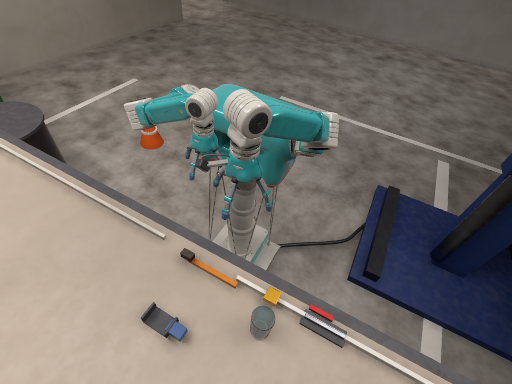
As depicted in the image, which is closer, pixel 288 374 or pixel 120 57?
pixel 288 374

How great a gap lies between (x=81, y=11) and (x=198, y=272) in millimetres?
4830

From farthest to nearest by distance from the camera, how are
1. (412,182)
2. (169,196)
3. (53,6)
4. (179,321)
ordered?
1. (53,6)
2. (412,182)
3. (169,196)
4. (179,321)

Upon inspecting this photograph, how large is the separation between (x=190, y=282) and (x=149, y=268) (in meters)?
0.153

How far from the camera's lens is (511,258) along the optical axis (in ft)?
7.250

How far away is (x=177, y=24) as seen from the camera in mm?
5534

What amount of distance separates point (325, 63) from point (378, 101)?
1.358 metres

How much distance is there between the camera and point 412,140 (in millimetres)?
3375

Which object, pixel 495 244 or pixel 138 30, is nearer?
pixel 495 244

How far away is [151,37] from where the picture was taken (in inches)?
194.24

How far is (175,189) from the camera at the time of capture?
248.3 centimetres

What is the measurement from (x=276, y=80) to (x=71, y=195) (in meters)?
3.661

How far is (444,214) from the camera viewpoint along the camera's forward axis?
8.145 ft

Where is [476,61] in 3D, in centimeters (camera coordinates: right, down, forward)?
(439.9, -260.4, 549.5)

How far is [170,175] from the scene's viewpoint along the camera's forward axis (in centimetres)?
259.9

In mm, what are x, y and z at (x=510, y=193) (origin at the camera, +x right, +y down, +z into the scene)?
(1357, 8, 1469)

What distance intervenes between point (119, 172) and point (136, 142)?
0.466 metres

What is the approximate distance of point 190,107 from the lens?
0.719 metres

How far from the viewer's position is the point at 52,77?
143.91 inches

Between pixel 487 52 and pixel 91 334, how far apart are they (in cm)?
741.1

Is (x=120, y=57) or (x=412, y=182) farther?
(x=120, y=57)

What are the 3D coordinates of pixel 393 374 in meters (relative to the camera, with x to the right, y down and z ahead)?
(0.395, 0.525, 0.792)

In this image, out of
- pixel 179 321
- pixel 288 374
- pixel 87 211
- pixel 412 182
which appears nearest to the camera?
pixel 288 374
